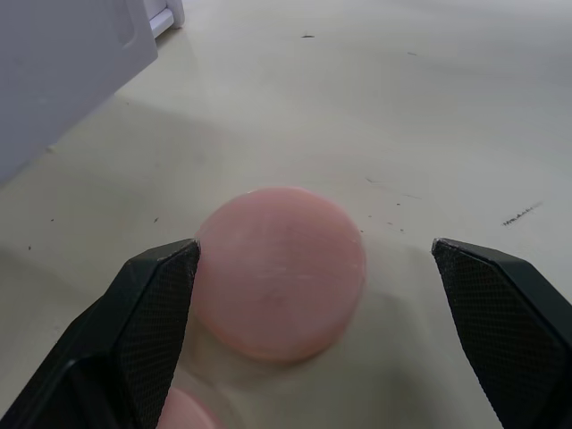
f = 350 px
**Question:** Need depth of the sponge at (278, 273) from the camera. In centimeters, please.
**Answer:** It's about 10.1cm away.

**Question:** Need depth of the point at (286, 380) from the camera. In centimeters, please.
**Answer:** About 9.6cm from the camera.

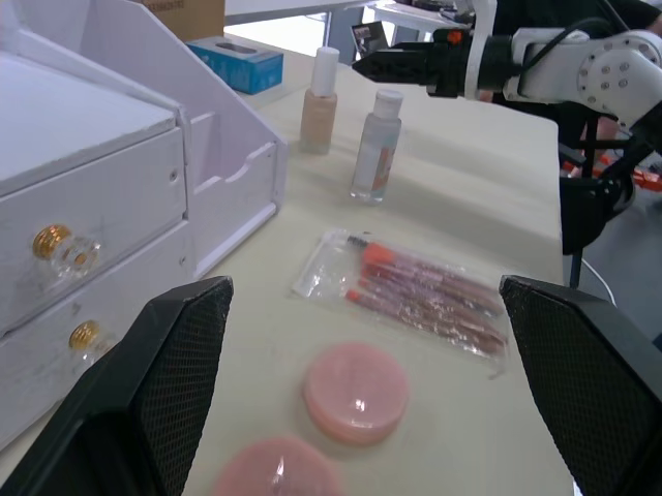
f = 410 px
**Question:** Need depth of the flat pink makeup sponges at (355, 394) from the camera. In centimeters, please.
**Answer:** It's about 21.8cm away.

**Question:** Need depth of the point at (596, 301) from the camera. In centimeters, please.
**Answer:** About 7.4cm from the camera.

